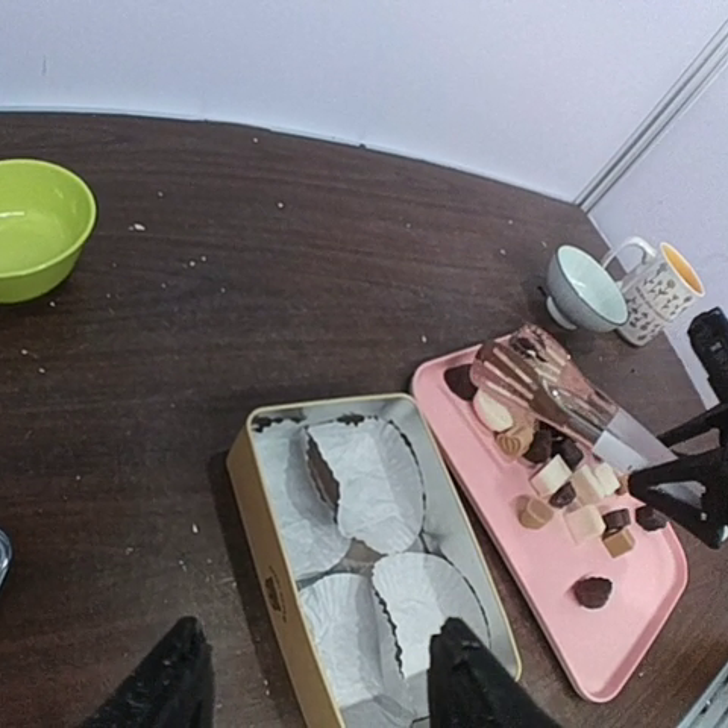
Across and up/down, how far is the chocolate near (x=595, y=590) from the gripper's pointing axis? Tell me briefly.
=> You'd move 0.210 m right and 0.196 m down.
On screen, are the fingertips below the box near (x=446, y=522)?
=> Yes.
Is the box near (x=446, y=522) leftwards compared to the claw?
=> no
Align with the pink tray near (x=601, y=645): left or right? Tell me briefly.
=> Right!
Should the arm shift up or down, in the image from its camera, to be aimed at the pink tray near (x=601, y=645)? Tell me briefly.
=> That's a move down.
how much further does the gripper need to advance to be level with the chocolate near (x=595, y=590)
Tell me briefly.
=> 0.172 m or so.
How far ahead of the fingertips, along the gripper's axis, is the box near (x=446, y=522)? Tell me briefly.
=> 0.174 m from the fingertips.
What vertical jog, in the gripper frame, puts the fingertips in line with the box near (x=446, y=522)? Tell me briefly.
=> Shift 0.116 m down.
